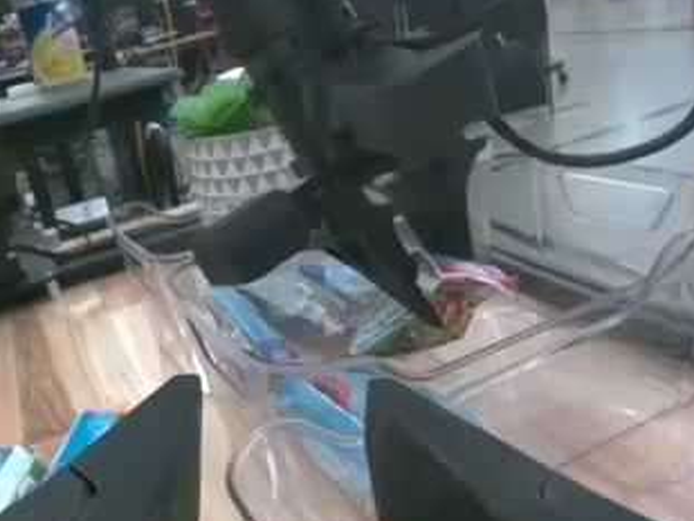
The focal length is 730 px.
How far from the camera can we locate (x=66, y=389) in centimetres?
51.8

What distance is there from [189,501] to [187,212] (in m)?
0.76

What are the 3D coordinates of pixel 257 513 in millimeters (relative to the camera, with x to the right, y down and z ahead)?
(-45, 127, 362)

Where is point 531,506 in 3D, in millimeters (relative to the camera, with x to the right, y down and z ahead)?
(16, 23, 71)

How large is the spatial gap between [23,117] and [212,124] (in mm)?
628

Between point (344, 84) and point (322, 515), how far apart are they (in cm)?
20.2

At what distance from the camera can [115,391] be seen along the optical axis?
1.647 feet

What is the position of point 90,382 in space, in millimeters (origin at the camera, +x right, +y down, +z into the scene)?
(-189, 91, 519)

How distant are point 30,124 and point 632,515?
3.970 feet

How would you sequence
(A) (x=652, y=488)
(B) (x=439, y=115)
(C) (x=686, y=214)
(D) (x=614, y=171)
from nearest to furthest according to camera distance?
(B) (x=439, y=115)
(A) (x=652, y=488)
(C) (x=686, y=214)
(D) (x=614, y=171)

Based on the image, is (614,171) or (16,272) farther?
(16,272)

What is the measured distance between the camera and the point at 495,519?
0.07 metres

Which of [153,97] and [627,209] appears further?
[153,97]

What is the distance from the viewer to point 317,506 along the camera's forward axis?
362 mm

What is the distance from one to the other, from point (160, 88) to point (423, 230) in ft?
3.27

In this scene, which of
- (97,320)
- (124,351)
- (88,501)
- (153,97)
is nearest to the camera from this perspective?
(88,501)

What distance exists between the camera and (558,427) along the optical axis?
401mm

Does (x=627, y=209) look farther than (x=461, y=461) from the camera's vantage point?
Yes

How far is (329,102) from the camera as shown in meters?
0.32

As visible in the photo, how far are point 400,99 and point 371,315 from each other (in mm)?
121

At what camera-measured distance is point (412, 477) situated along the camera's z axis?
0.292ft

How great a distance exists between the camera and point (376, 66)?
12.38 inches

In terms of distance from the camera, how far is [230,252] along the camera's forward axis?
0.31 meters
